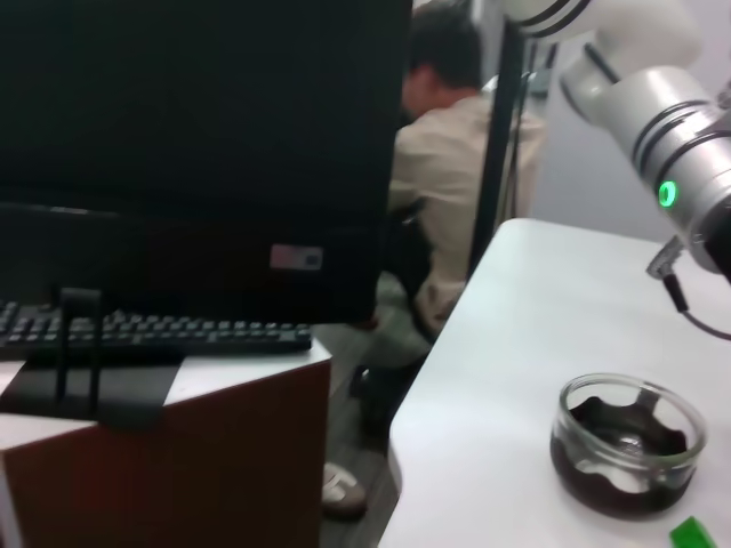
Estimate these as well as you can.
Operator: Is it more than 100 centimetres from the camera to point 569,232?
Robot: Nope
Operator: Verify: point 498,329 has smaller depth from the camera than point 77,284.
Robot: Yep
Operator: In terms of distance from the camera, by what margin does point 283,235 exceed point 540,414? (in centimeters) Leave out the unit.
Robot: 26.8
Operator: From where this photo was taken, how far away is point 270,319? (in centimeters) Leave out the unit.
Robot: 75.8
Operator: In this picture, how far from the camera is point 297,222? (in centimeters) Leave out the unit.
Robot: 70.6
